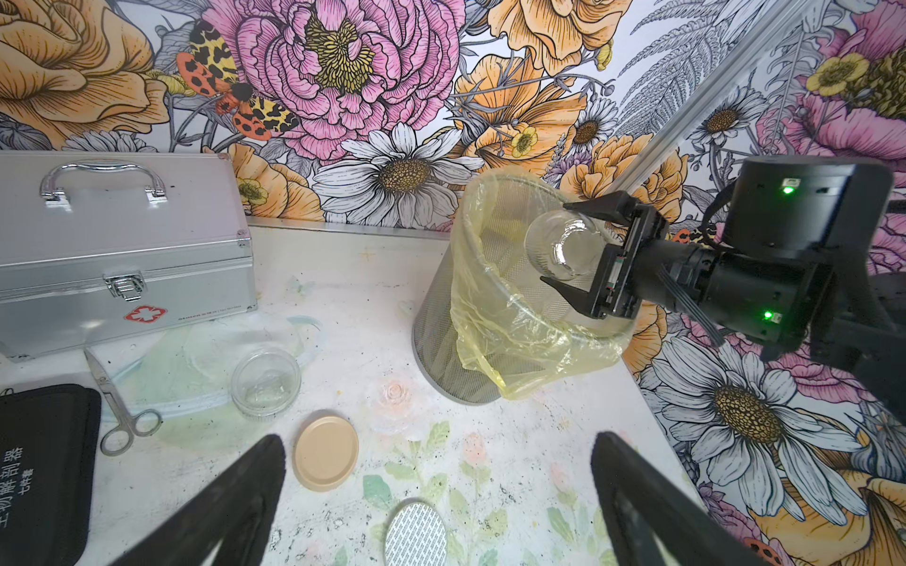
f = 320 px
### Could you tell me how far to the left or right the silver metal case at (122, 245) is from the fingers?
33.4 cm to the left

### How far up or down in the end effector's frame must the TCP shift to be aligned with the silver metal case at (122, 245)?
3.6 cm down

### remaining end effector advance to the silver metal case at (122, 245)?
Approximately 24.6 cm

